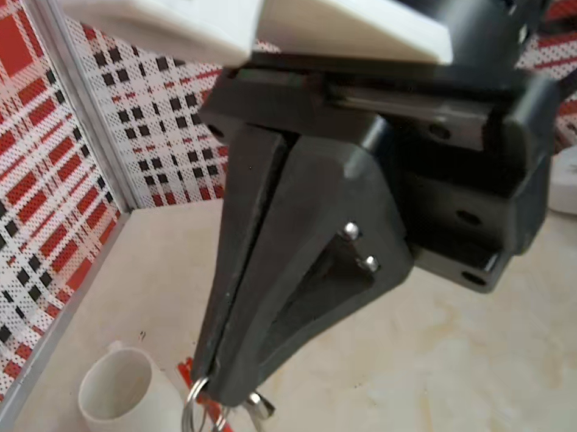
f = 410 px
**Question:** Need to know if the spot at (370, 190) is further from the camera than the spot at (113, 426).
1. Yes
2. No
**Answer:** 2.

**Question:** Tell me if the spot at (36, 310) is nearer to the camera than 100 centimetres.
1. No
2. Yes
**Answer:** 2.

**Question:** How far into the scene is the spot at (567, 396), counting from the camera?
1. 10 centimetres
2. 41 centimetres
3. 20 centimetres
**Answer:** 2.

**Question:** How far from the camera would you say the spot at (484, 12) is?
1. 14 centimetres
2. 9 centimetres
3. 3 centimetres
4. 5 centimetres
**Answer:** 1.

